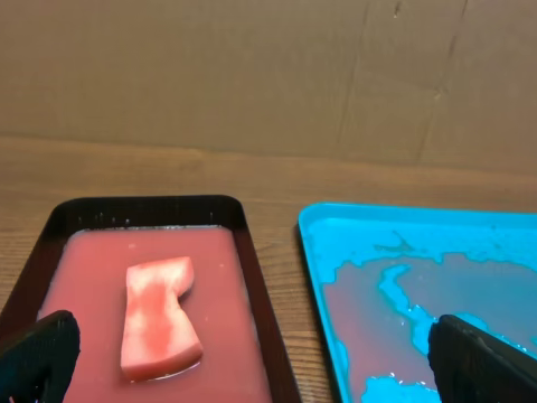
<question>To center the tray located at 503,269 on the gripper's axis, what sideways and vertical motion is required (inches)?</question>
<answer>Right 10.6 in; down 6.5 in</answer>
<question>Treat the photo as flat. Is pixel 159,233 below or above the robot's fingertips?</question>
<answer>Above</answer>
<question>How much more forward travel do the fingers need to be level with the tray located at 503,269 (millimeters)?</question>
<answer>About 250 mm</answer>
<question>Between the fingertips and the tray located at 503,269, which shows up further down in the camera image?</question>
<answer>The fingertips</answer>
